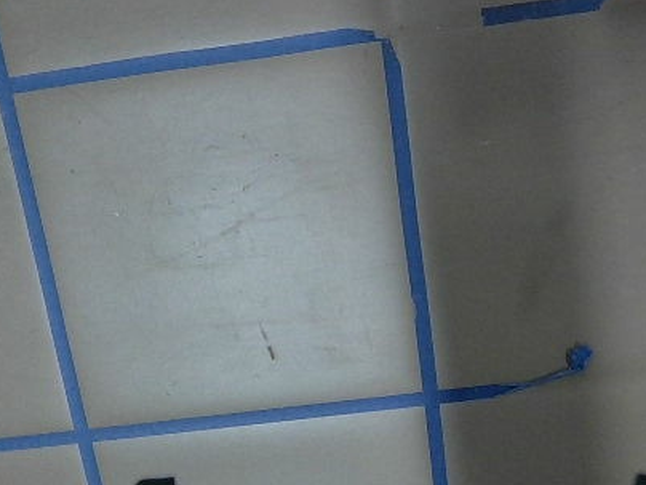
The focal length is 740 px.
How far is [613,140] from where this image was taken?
1.463ft

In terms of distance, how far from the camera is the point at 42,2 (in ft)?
1.476

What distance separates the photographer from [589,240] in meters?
0.463

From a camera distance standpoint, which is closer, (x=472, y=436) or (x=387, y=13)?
(x=387, y=13)

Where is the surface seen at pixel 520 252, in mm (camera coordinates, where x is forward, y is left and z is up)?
(468, -126, -6)

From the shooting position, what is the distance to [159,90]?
1.504 ft

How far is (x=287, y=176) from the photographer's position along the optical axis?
0.466 meters

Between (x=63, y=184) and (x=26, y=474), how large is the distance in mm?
211

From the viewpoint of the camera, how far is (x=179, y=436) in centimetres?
51.8

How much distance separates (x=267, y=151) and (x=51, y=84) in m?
0.139

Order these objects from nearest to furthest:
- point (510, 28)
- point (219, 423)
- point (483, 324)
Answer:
point (510, 28), point (483, 324), point (219, 423)

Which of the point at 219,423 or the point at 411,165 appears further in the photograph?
the point at 219,423

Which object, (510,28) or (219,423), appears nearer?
(510,28)

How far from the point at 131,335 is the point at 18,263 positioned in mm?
87

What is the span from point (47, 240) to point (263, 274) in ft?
0.465

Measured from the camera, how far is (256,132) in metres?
0.461

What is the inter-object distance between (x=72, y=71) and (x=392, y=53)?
0.645ft

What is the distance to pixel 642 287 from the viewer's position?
1.534 feet

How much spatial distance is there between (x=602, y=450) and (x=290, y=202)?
0.880 ft

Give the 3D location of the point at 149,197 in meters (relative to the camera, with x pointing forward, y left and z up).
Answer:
(0.476, 0.110, 0.029)

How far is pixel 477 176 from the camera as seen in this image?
1.502ft

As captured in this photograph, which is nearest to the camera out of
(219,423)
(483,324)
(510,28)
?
(510,28)

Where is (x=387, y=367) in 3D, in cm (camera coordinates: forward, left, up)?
(49.4, -4.3, -8.3)
